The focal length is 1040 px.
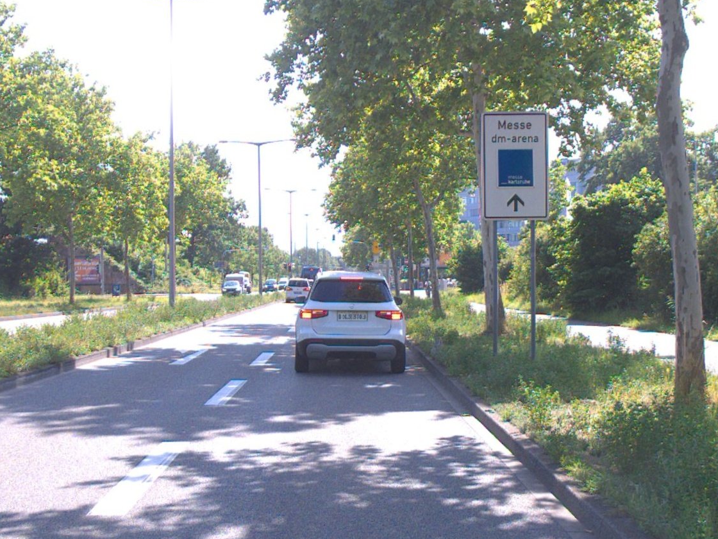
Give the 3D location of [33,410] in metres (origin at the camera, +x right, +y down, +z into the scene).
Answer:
(-3.80, 1.57, 12.05)

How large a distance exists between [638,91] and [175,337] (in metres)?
13.3

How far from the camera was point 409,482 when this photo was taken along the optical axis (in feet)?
25.5

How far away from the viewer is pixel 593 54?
24071mm

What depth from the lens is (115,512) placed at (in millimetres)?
6635

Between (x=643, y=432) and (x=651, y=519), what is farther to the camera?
(x=643, y=432)

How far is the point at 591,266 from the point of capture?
4175 centimetres

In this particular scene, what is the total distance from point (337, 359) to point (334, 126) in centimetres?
1139

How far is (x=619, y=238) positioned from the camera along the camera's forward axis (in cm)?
4053

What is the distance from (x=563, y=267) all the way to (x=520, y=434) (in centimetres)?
3403

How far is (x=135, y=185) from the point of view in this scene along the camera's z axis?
56016mm

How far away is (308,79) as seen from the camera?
25420 mm

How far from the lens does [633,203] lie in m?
39.5

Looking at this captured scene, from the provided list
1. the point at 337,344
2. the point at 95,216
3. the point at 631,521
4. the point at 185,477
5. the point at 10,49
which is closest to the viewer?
the point at 631,521

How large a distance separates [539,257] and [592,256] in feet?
34.4

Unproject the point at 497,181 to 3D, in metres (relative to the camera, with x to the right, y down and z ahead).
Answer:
(2.29, -1.37, 17.09)

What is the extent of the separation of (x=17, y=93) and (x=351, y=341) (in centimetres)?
2657

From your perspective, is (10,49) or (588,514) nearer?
(588,514)

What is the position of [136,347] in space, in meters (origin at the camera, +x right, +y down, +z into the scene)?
(-4.85, 1.61, 22.56)

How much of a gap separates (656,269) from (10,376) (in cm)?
2445

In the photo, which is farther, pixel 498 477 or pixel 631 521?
pixel 498 477

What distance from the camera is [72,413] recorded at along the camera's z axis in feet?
38.7

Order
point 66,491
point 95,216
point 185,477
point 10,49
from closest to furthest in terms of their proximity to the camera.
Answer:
point 66,491 < point 185,477 < point 10,49 < point 95,216
